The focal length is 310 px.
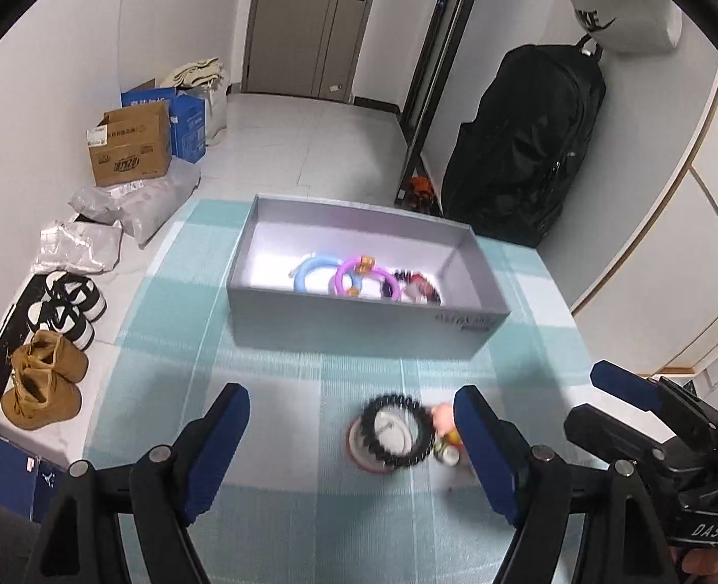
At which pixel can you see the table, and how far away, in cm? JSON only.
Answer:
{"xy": [299, 371], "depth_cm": 20.2}

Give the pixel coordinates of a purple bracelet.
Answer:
(350, 275)

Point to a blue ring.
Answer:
[311, 272]

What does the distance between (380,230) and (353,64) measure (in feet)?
7.471

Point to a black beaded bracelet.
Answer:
(397,437)

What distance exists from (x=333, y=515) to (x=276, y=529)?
1.32 inches

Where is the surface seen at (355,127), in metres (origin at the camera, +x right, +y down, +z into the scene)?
(-0.012, -1.014, 1.742)

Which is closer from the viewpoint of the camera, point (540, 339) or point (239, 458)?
point (239, 458)

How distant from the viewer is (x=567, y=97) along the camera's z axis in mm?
319

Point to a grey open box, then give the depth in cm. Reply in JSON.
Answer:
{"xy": [360, 322], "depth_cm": 18.8}

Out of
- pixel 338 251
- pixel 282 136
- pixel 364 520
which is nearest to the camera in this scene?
pixel 364 520

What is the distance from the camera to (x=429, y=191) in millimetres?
1151

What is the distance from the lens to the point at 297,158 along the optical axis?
50.69 inches

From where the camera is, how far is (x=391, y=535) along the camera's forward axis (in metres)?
0.139

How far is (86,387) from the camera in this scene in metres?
0.474

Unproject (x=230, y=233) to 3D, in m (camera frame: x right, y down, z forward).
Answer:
(-0.121, -0.056, 0.275)

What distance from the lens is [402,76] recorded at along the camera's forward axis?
6.272 ft

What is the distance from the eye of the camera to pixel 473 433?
0.287 ft

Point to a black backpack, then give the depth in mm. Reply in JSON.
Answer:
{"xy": [523, 142], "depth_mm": 402}

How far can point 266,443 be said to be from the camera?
0.536ft

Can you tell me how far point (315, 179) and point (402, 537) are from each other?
1.223 metres

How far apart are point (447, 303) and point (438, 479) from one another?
6.06 inches

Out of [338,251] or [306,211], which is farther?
[338,251]
